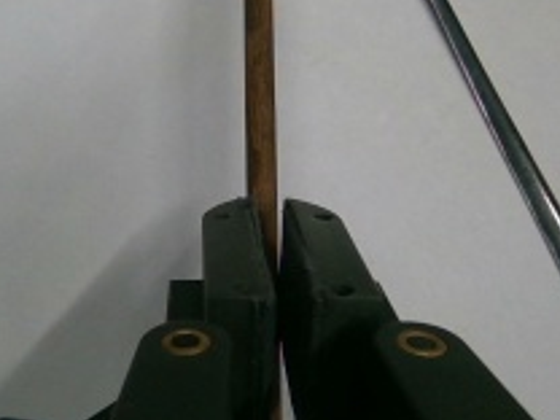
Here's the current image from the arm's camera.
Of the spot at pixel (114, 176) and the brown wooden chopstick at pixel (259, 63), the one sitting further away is the spot at pixel (114, 176).
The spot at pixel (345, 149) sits 0.151 m from the camera.
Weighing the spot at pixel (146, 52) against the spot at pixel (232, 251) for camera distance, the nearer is the spot at pixel (232, 251).
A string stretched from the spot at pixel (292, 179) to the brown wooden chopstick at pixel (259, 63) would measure 0.042 m.
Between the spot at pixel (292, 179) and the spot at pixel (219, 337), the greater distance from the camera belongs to the spot at pixel (292, 179).
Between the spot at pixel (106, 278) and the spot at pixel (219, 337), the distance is 0.060 m.
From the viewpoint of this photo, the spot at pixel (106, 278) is 0.124 m away.
